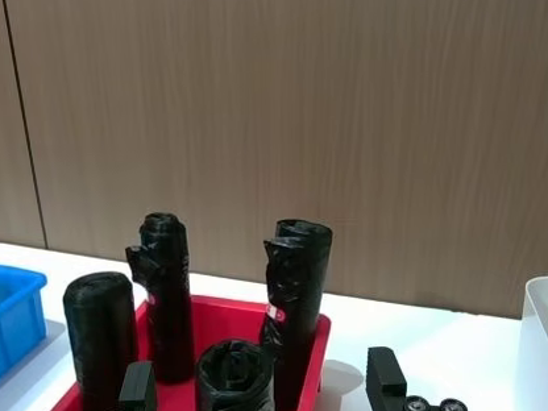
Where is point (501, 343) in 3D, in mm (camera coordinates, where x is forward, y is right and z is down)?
(552, 237, 144)

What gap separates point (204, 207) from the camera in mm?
651

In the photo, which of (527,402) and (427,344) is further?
(427,344)

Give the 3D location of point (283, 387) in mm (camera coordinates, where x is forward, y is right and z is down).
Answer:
(436, 8, 153)

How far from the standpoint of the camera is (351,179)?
58.8cm

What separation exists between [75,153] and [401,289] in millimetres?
449

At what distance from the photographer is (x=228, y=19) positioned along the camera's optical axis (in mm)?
561

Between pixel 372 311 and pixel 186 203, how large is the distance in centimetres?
26.2

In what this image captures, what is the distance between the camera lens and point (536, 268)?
1.857 feet

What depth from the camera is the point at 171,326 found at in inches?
17.93

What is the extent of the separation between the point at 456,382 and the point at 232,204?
1.032ft

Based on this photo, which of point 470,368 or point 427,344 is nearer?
point 470,368

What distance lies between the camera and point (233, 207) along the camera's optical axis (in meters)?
0.64

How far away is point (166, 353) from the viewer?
0.46 metres

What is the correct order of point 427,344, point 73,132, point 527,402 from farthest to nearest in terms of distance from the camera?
1. point 73,132
2. point 427,344
3. point 527,402

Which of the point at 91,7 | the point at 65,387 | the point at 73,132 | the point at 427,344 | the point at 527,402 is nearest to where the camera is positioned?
the point at 527,402

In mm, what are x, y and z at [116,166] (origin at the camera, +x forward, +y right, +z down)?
(666, -205, -51)

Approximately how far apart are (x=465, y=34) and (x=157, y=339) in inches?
16.04

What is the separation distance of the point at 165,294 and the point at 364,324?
0.810 ft

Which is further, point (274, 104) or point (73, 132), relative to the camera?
point (73, 132)

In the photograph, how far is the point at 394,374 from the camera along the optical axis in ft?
0.48

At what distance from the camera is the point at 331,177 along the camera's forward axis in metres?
0.59

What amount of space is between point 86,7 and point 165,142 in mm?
183
